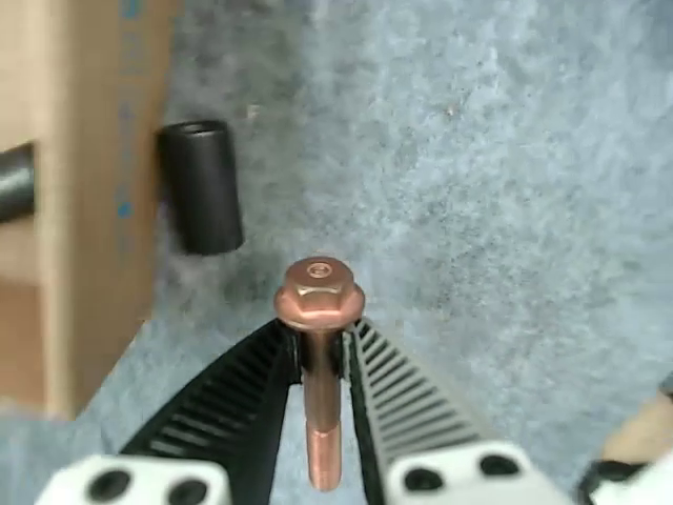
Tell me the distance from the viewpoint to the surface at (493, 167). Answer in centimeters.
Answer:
13.2
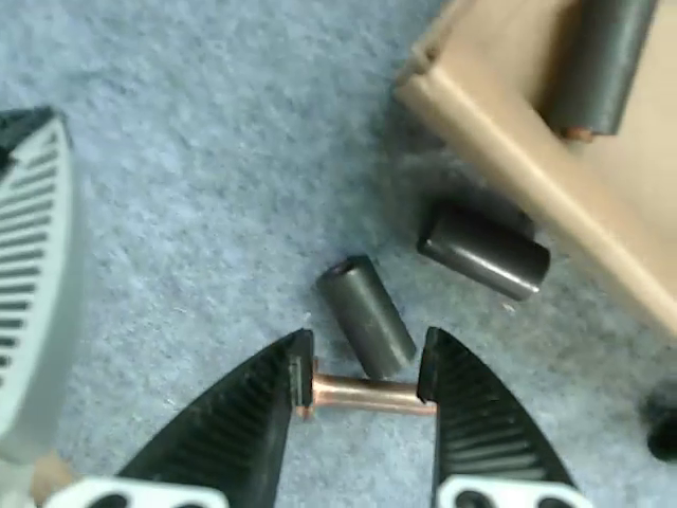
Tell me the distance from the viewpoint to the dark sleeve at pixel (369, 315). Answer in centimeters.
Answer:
13.8
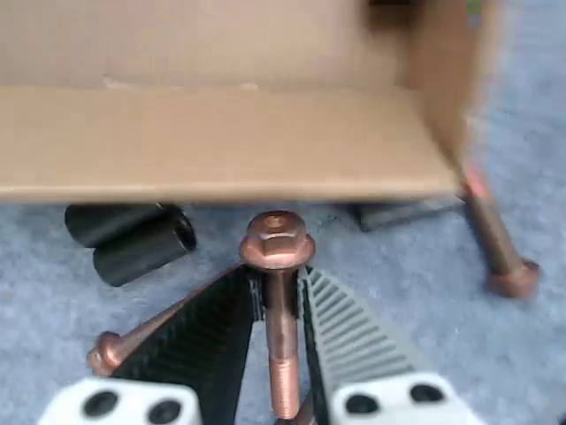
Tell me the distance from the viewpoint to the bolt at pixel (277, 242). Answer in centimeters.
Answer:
11.2
